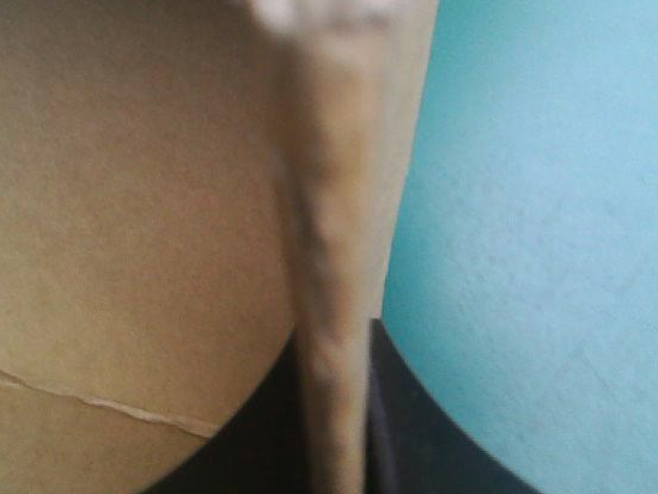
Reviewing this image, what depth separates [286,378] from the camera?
95 mm

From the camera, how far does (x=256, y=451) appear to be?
7.5 centimetres

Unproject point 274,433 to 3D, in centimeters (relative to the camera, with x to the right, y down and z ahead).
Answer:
(-0.7, 2.4, 8.0)

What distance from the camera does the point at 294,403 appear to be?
8.7 cm

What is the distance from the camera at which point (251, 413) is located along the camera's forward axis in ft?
0.28

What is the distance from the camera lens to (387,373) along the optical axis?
3.79 inches

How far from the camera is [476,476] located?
71mm

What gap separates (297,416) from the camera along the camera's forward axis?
0.08 meters

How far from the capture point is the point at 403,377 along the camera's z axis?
9.6 centimetres

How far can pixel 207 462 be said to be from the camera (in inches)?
2.85
